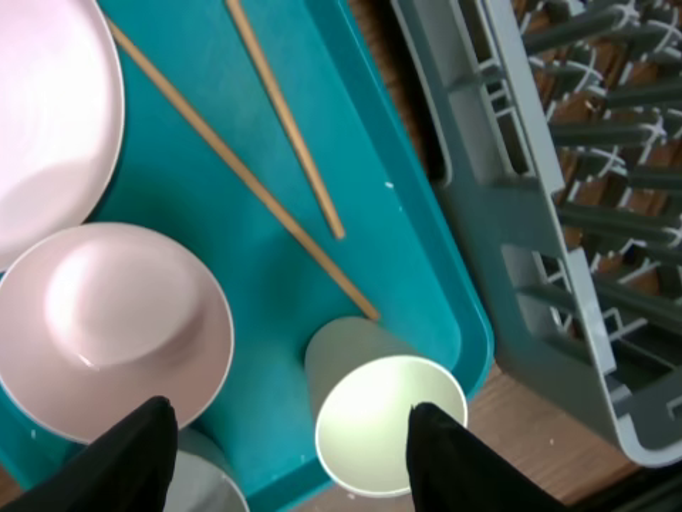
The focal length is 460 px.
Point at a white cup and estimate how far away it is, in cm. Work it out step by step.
Location: (404, 377)
Edge pixels: (321, 462), (414, 350)
Size in the image = √((414 − 321)² + (462 − 350)²) = 146 px
Physical size ≈ 7.1 cm
Distance from the camera = focal length × physical size / size in the image = 460 × 7.1 / 146 = 22.4 cm
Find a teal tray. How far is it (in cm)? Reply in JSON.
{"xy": [176, 192], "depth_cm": 26.6}
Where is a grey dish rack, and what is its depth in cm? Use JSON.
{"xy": [641, 391], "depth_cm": 27.2}
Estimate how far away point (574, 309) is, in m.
0.216
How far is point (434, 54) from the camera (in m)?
0.220
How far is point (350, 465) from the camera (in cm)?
23.7
